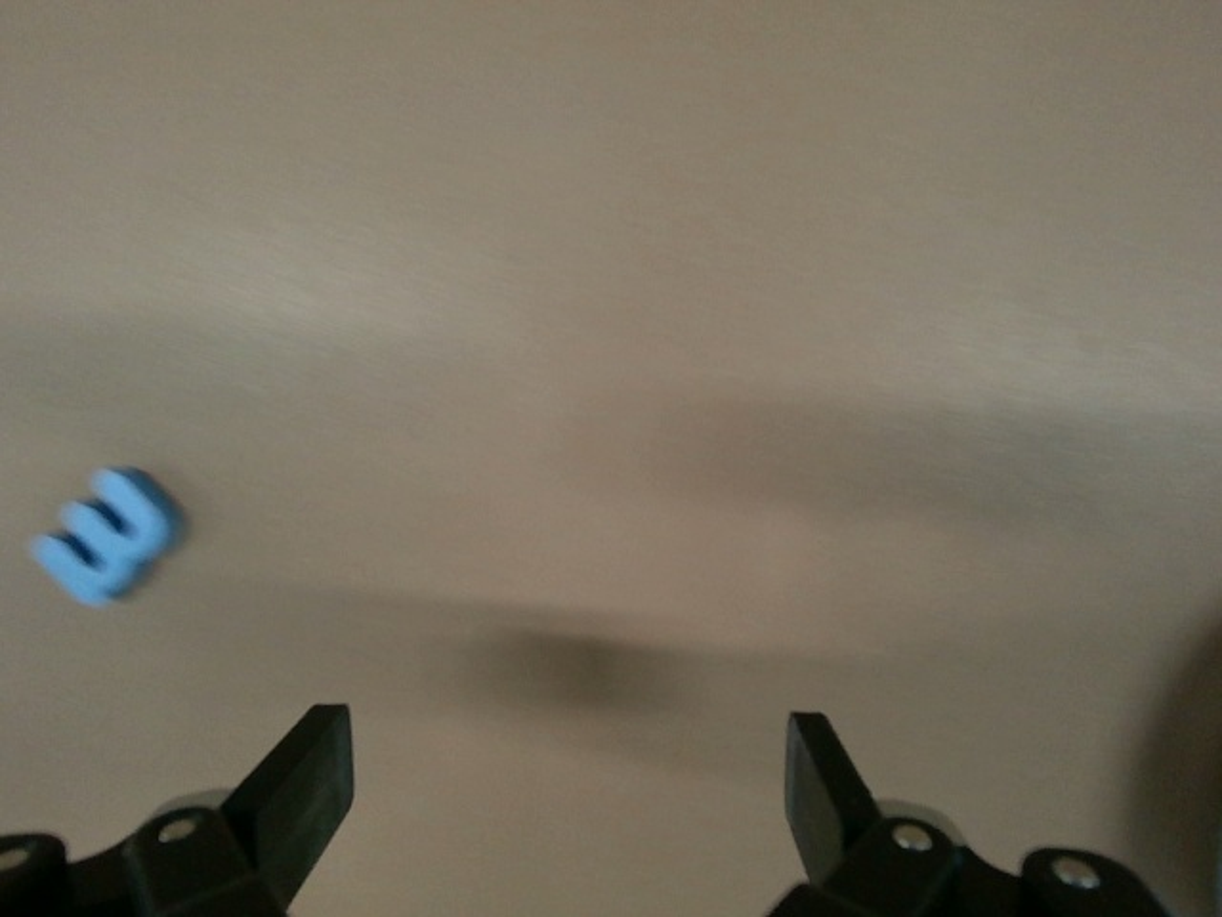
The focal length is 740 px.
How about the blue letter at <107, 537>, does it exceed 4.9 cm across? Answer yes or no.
no

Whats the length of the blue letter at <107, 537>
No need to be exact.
It's about 4 cm long.

